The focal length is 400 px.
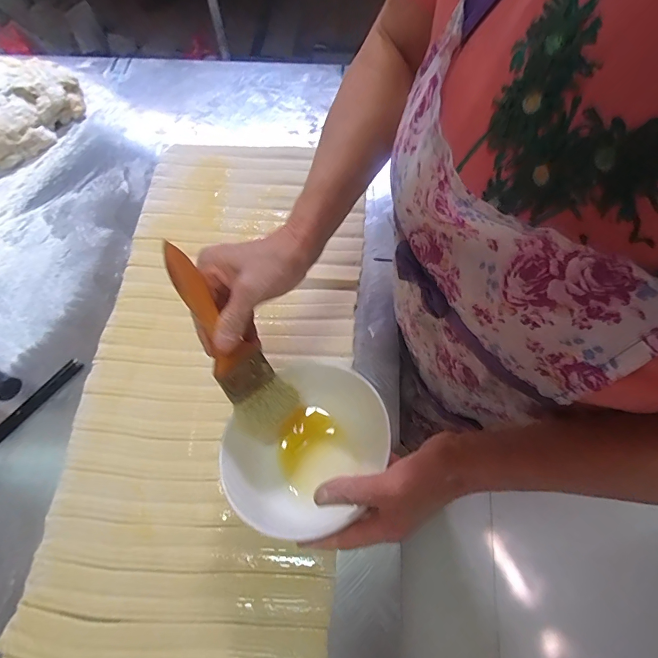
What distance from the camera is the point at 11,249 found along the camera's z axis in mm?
590

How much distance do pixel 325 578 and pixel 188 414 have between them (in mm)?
240

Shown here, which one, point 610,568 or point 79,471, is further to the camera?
point 610,568

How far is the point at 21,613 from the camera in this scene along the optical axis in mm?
411

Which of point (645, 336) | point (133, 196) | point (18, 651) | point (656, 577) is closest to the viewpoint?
point (645, 336)

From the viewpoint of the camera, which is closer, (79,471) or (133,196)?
(79,471)

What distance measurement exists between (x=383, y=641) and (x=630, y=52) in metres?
0.492

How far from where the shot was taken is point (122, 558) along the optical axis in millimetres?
429

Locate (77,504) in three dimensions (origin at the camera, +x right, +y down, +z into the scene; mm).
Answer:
(-282, 196, 445)

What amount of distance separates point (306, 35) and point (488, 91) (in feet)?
6.895

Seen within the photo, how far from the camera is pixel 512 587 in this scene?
1.105 metres

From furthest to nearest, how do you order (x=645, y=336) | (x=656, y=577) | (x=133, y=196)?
(x=656, y=577) > (x=133, y=196) > (x=645, y=336)

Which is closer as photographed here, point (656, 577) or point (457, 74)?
point (457, 74)

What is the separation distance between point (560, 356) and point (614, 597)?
51.76 inches

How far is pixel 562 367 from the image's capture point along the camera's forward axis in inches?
8.63

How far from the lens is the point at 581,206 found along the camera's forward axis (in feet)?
0.607

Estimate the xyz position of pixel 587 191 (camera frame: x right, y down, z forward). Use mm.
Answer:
(117, -62, 180)

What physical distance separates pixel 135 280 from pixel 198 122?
325 millimetres

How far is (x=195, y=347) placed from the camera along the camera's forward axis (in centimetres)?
51.7

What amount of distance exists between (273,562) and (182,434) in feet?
0.579

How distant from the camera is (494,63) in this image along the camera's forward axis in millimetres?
196

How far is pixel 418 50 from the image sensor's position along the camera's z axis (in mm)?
311

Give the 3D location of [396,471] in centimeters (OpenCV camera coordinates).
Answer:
(4.9, 10.2, 28.7)
